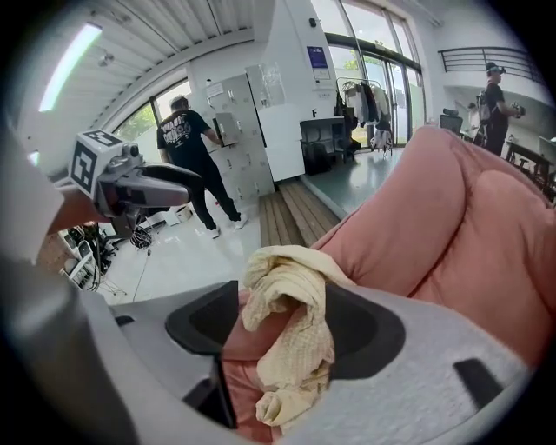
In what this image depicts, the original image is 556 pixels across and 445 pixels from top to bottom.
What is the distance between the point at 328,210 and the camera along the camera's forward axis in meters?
1.147

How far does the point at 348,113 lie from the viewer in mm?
1780

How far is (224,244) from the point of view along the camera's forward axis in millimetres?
1543

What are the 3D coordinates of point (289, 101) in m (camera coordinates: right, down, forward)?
(0.157, -1.943, 1.747)

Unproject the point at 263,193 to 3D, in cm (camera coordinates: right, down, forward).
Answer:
(-27.8, -41.0, 215.2)

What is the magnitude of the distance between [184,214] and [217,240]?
50.70 inches

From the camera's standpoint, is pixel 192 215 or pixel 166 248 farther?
pixel 192 215

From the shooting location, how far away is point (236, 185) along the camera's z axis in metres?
1.998

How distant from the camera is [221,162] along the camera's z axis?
1761mm

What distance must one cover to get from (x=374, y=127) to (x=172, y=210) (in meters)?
4.847

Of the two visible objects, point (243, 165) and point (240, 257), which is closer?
point (240, 257)

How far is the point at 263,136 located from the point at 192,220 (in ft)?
6.712

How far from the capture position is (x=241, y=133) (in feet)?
5.266

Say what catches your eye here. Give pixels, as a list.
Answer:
- cloth (292, 278)
- seat (452, 216)

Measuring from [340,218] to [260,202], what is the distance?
122.9 centimetres

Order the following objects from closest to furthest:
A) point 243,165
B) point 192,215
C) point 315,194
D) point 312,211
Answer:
point 312,211 → point 315,194 → point 243,165 → point 192,215

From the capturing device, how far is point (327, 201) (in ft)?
3.987

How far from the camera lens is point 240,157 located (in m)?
1.785
